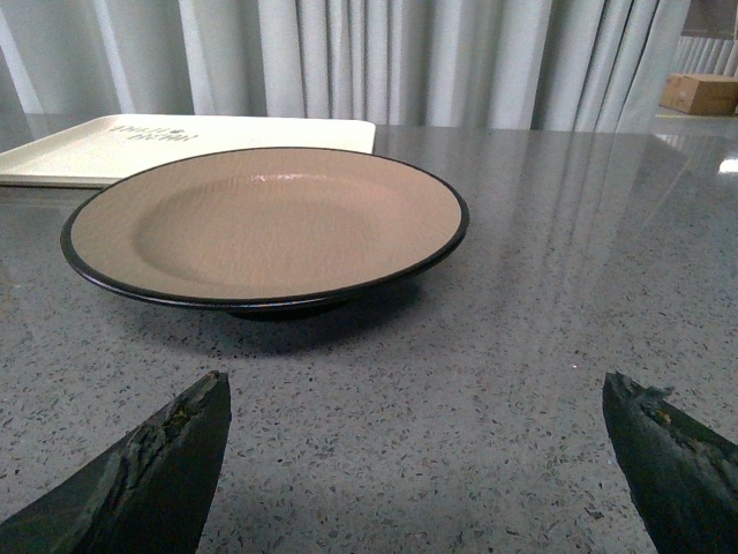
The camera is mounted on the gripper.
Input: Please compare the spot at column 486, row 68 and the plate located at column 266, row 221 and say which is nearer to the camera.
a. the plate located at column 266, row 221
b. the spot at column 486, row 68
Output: a
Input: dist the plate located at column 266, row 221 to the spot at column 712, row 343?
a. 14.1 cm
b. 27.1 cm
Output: b
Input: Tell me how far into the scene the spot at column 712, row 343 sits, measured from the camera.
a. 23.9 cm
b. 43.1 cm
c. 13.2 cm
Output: a
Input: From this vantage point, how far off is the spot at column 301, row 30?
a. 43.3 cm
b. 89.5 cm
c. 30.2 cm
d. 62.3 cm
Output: d
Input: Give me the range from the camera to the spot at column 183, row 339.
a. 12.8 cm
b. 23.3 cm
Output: b
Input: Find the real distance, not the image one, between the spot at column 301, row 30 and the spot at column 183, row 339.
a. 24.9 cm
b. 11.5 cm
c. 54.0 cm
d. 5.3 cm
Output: c
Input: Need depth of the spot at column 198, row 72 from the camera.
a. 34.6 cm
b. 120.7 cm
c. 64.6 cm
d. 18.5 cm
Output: c
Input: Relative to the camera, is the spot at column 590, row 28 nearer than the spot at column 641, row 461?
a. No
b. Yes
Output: a
